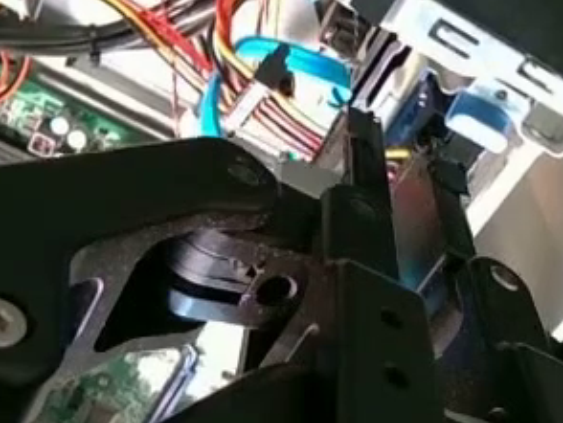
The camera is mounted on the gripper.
1. Please identify which of point (265, 180) and point (429, 224) is nearest the camera.
Point (265, 180)
2. How far does point (159, 314) lie from the point of view of this shot? (in centimetres)
About 11.5 cm
3. Tell me how far into the scene point (516, 102) sits, measured from the camera. (in centimetres)
About 19.6 cm
